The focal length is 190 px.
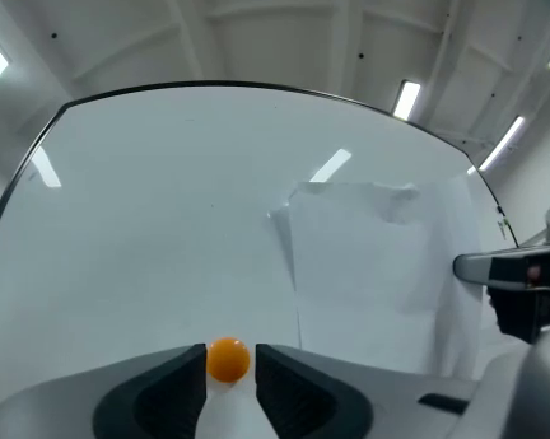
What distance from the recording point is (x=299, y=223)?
0.606ft

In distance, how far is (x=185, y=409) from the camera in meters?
0.055

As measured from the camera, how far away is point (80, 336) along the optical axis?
8.0 centimetres

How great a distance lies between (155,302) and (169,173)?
0.436 feet

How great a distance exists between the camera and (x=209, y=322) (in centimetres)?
11.5

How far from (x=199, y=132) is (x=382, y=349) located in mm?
308

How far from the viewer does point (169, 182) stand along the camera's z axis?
0.176m

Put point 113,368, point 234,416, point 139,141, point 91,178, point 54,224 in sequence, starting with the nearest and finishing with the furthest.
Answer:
point 113,368, point 234,416, point 54,224, point 91,178, point 139,141

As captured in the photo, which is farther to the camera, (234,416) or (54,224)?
(54,224)

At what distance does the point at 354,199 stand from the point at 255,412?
0.228 m

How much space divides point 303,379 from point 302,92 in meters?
0.471

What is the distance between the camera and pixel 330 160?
257 mm

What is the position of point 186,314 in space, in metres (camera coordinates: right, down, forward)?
(-0.061, 0.067, 0.114)

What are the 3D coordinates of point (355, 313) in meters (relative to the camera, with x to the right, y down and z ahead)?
(0.071, 0.076, 0.149)

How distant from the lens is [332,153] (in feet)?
0.885

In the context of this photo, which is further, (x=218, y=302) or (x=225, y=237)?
(x=225, y=237)

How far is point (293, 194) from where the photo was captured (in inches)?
8.05

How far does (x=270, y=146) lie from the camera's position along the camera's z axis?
243 millimetres

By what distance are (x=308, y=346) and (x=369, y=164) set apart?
259mm

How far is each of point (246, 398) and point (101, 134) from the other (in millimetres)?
354

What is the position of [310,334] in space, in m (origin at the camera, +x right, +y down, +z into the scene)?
(0.029, 0.084, 0.130)

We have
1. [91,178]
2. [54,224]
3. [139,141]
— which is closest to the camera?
[54,224]

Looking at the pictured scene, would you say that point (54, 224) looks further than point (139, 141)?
No
